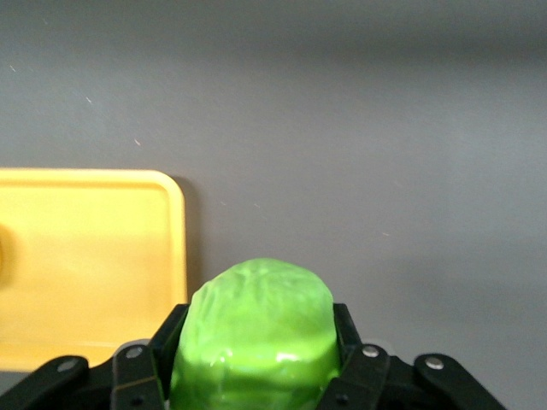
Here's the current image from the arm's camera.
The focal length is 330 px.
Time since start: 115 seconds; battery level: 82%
<question>Please tell me the depth of the point at [256, 338] as seen from the camera. Give it in mm.</question>
<answer>Roughly 110 millimetres.</answer>
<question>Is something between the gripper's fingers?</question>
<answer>Yes, there is.</answer>
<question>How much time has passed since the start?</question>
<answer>115 seconds have passed since the start.</answer>
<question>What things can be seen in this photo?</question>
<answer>A yellow tray, a shiny green lumpy object and black gripper fingers are in view over a grey surface.</answer>
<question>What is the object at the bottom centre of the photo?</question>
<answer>It is a shiny, bright green, lumpy object that looks like a toy cabbage or lettuce.</answer>
